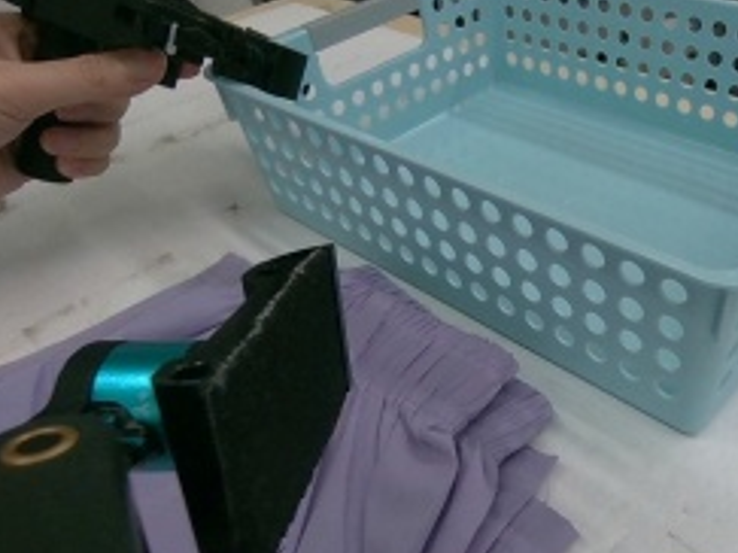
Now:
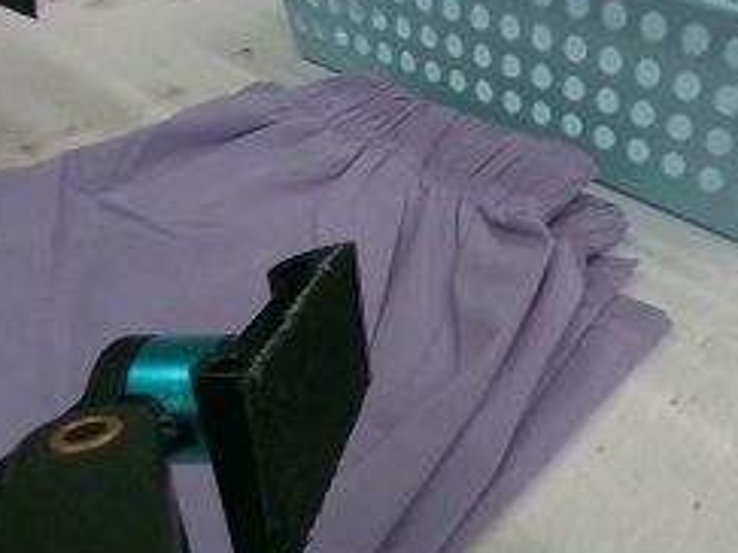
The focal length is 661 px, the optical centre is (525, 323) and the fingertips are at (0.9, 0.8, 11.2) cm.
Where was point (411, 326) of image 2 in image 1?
out of view
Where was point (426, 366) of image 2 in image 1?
out of view
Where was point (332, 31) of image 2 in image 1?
[301, 198]
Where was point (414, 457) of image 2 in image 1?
out of view
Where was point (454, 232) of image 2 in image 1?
[374, 442]
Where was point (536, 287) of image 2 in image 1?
[437, 512]
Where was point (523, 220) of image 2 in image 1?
[433, 436]
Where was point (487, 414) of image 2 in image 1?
out of view
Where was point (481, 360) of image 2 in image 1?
out of view
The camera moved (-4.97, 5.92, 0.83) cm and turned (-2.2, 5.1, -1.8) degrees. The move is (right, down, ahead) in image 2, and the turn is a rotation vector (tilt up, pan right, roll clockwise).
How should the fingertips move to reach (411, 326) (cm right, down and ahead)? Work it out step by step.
In image 1: out of view, so can't triangulate
Depth ~ 19.5 cm
Right of the camera = (x - centre x) * depth / focal length = (411 - 525) * 19.5 / 661 = -3.4 cm
Down from the camera = (y - centre y) * depth / focal length = (326 - 323) * 19.5 / 661 = 0.1 cm
From the fingertips = (right, down, depth) - fingertips = (-3.4, 0.1, 19.5) - (0.9, 0.8, 11.2) = (-4.3, -0.7, 8.3) cm
Would closing now pinch that exact spot? no
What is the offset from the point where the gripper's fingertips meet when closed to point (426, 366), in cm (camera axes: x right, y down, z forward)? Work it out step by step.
In image 1: out of view, so can't triangulate
Depth ~ 18.6 cm
Right of the camera = (x - centre x) * depth / focal length = (426 - 525) * 18.6 / 661 = -2.8 cm
Down from the camera = (y - centre y) * depth / focal length = (366 - 323) * 18.6 / 661 = 1.2 cm
From the fingertips = (right, down, depth) - fingertips = (-2.8, 1.2, 18.6) - (0.9, 0.8, 11.2) = (-3.7, 0.4, 7.4) cm
Would closing now pinch that exact spot? no
